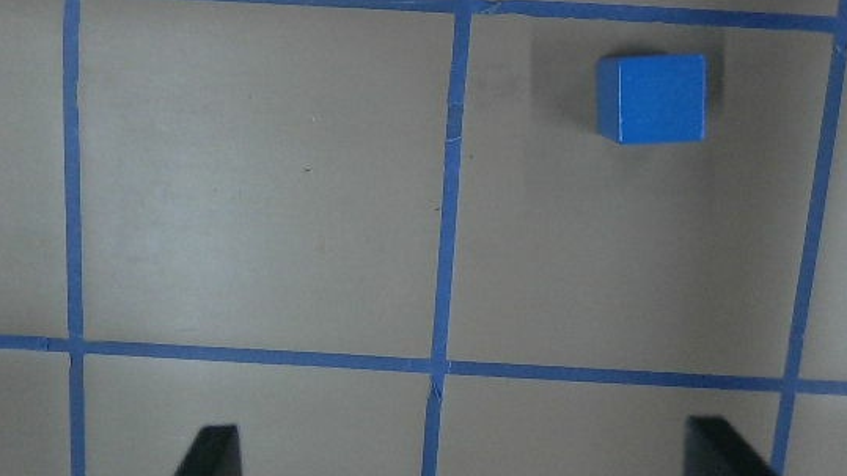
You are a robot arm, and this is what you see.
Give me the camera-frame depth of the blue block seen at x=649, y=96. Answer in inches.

Estimated at 16.1 inches.

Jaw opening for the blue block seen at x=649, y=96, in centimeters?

6.1 centimeters, roughly.

